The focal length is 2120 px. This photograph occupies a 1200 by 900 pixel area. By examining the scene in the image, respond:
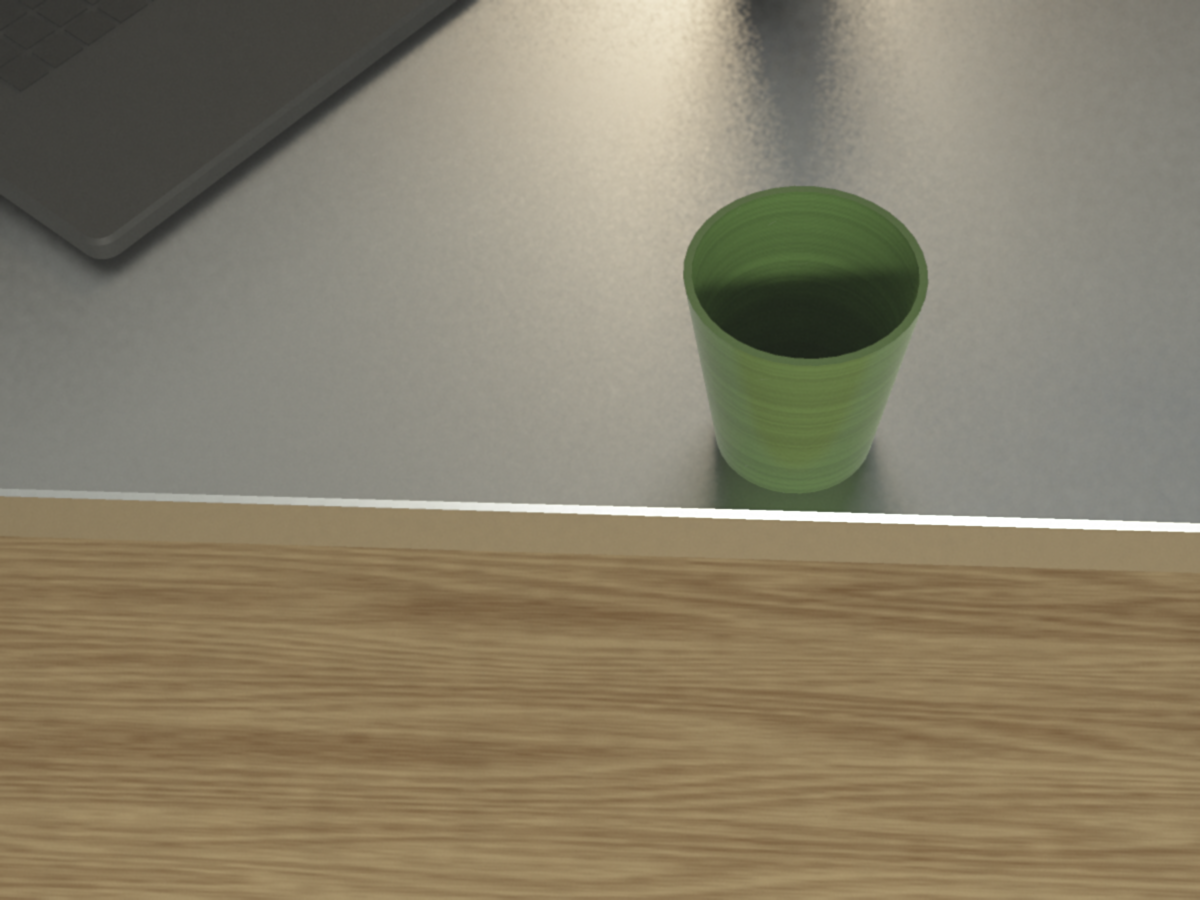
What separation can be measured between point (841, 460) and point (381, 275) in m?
0.210

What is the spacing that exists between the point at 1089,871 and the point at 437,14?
97.5cm

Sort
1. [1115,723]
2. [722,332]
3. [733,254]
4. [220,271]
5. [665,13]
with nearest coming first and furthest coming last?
[722,332] → [733,254] → [220,271] → [665,13] → [1115,723]

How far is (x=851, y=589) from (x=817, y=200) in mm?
1077

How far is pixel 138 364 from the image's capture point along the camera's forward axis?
2.720 feet

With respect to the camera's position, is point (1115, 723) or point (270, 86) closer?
point (270, 86)

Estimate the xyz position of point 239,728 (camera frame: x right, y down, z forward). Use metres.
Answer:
(-0.296, 0.228, 1.736)

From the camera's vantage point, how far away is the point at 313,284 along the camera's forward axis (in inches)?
33.58

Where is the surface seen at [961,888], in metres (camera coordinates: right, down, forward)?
(0.279, 0.338, 1.632)

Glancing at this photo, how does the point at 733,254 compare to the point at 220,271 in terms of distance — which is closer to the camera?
the point at 733,254

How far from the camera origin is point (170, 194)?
0.871m

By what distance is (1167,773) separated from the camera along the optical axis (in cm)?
168.9

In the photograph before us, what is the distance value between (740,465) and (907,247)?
0.103 meters

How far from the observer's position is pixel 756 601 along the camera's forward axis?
1800 mm

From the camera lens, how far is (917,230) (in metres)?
0.863

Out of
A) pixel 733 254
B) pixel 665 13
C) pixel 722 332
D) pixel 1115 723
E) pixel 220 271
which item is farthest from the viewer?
pixel 1115 723

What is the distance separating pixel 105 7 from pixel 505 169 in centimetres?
20.3

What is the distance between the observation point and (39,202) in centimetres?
86.9

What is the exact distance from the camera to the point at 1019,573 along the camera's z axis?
1.811 m

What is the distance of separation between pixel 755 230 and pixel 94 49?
33.6 cm

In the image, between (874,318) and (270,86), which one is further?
(270,86)

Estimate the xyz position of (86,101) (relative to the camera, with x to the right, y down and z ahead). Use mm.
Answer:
(-220, -149, 906)

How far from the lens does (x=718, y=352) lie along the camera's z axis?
724mm
